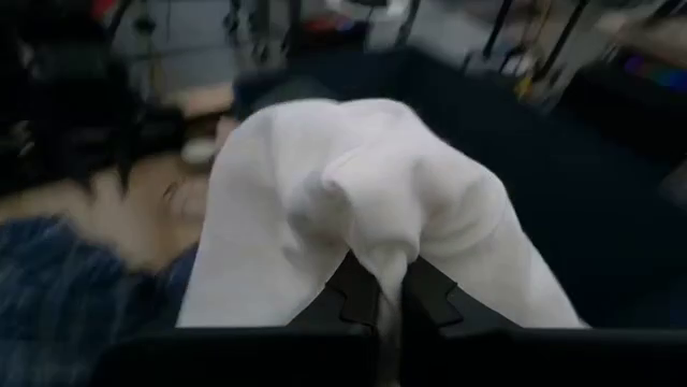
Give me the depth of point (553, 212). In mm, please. 392
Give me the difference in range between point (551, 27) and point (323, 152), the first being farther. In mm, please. 2358
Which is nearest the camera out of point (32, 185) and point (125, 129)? point (125, 129)
